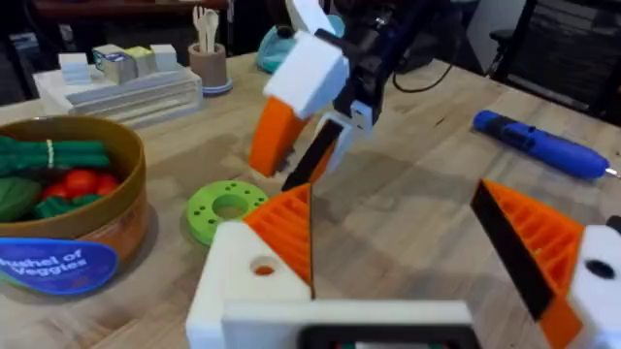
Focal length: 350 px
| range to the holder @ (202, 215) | 35.4 centimeters. |
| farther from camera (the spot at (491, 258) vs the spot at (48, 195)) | The spot at (491, 258). |
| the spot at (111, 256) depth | 28.1 centimeters. |
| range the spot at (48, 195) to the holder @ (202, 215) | 12.8 centimeters. |
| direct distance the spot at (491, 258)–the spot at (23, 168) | 45.3 centimeters. |
